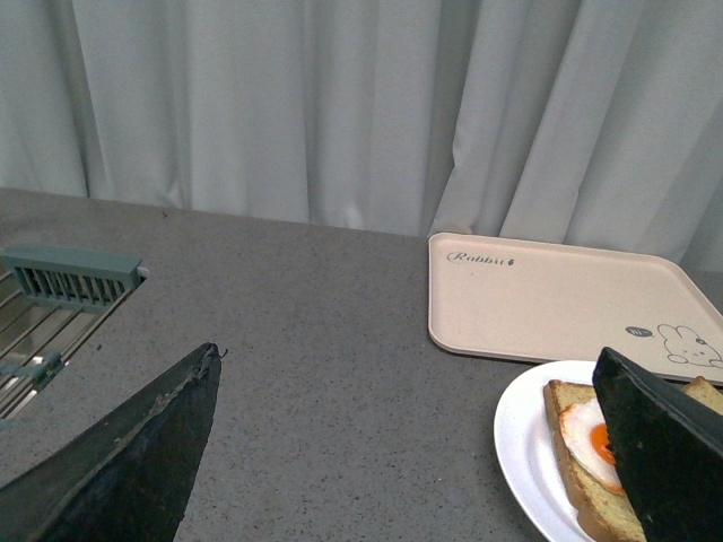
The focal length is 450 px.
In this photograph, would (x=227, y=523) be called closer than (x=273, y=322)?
Yes

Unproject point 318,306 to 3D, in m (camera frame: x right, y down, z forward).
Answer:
(-0.053, 0.036, 0.558)

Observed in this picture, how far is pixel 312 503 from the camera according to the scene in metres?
0.348

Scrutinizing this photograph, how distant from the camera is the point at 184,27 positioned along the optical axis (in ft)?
1.956

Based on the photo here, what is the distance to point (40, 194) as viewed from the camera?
30.70 inches

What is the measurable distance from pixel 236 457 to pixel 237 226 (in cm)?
42.9

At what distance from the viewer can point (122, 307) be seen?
540 millimetres

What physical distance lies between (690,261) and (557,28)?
41.6 centimetres

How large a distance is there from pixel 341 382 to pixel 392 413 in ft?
0.203

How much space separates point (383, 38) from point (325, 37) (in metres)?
0.078

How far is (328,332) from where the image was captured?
1.698 feet

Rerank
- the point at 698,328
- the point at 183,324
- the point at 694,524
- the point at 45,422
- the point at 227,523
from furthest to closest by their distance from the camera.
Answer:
1. the point at 698,328
2. the point at 183,324
3. the point at 45,422
4. the point at 227,523
5. the point at 694,524

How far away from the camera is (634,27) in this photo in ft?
1.714

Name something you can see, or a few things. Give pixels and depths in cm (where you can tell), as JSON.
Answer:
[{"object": "egg", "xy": [588, 434]}, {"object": "plate", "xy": [522, 442], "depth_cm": 38.1}, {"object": "drain rack", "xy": [57, 298], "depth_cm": 61.8}]

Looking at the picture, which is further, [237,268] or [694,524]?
[237,268]

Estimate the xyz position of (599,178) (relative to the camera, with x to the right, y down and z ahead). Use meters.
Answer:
(0.335, -0.139, 0.630)

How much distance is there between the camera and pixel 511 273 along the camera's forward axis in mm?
644

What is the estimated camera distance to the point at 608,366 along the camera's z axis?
0.094 meters
